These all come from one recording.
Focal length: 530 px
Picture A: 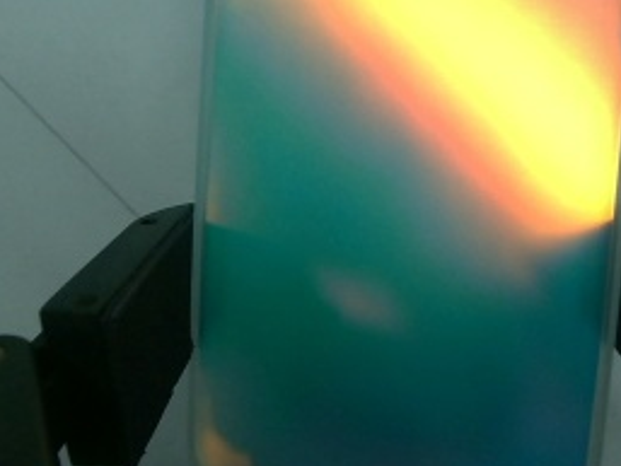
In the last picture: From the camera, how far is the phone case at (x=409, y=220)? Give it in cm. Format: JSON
{"estimate_cm": 7.6}
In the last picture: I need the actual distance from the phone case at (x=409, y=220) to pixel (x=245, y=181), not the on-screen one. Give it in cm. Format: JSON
{"estimate_cm": 2.5}
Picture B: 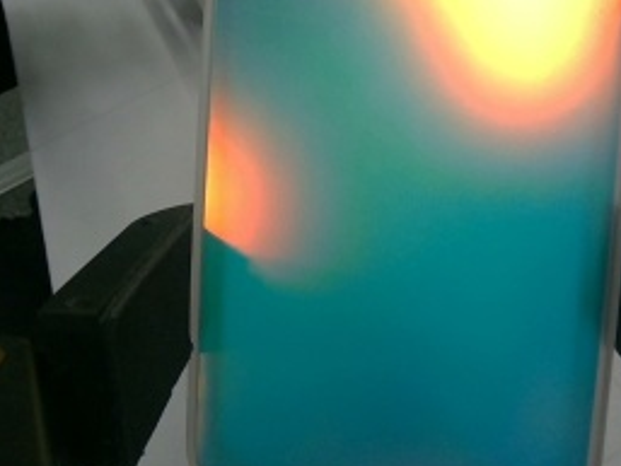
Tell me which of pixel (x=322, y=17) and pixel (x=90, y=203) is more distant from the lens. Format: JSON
{"estimate": "pixel (x=90, y=203)"}
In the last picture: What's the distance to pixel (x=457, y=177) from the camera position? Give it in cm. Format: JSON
{"estimate_cm": 7.5}
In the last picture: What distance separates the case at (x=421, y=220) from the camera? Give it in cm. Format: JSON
{"estimate_cm": 7.7}
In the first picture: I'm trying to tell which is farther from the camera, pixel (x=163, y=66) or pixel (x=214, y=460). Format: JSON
{"estimate": "pixel (x=163, y=66)"}
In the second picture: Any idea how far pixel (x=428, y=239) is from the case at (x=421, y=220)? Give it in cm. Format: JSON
{"estimate_cm": 0.3}
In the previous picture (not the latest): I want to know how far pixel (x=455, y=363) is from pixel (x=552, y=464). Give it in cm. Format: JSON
{"estimate_cm": 2.2}
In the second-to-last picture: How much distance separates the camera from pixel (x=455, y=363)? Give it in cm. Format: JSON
{"estimate_cm": 7.9}
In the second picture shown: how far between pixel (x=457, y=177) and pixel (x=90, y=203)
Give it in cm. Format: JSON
{"estimate_cm": 27.5}
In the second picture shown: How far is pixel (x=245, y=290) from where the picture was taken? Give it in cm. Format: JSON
{"estimate_cm": 8.1}
